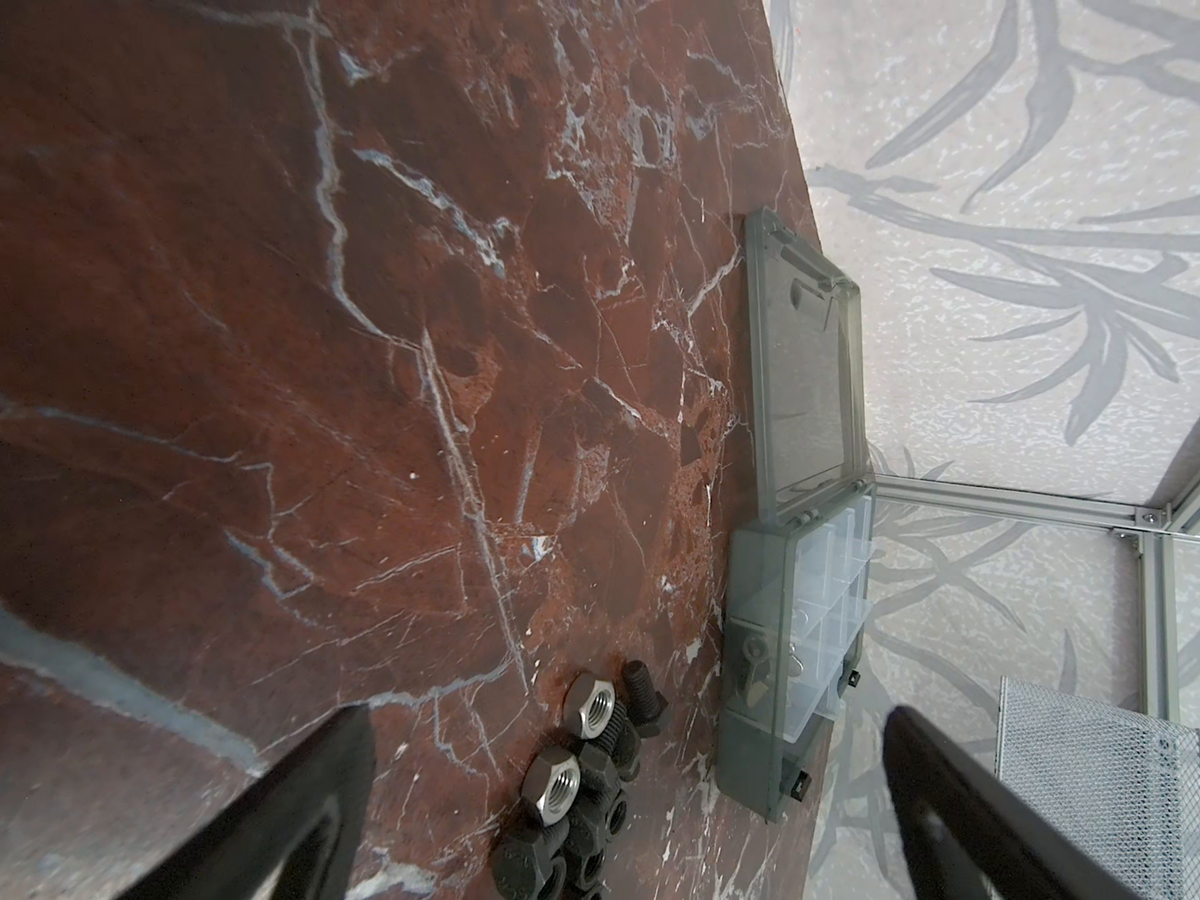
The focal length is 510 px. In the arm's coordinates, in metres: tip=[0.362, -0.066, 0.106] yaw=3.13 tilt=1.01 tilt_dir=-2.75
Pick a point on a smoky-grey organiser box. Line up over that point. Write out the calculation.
Smoky-grey organiser box: at (797, 595)
Where the gripper would land: (355, 610)
Gap right in the picture ≈ 0.272 m
Gap up in the picture ≈ -0.076 m, ignoring height (the point only appears above the landing spot because of the viewpoint)
Picture right, in the arm's axes = (cos(yaw), sin(yaw)) = (cos(3.13), sin(3.13)) = (-1.000, 0.012)
Picture up, in the arm's axes = (-sin(yaw), cos(yaw)) = (-0.012, -1.000)
Move = gap right × picture right + gap up × picture up = 0.272 × (-1.000, 0.012) + (-0.076) × (-0.012, -1.000) = (-0.271, 0.079) m
New position = tip + move = (0.362, -0.066) + (-0.271, 0.079) = (0.091, 0.013) m
Distance to move = √((-0.271)² + 0.079²) = 0.282 m
Lined up before the move (within 0.02 m)? 0.282 ≥ 0.02, so no
